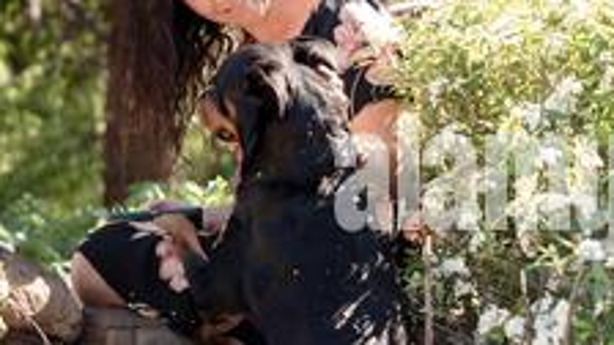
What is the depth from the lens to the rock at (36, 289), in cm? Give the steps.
Edge pixels: (1, 248), (74, 340)
True size across the view ≈ 30.4 cm
Size in the image = √((74 - 1)² + (340 - 248)²) = 117 px
Focal length ≈ 1780 px
Depth = focal length × true size / size in the image = 1780 × 30.4 / 117 = 462.5 cm
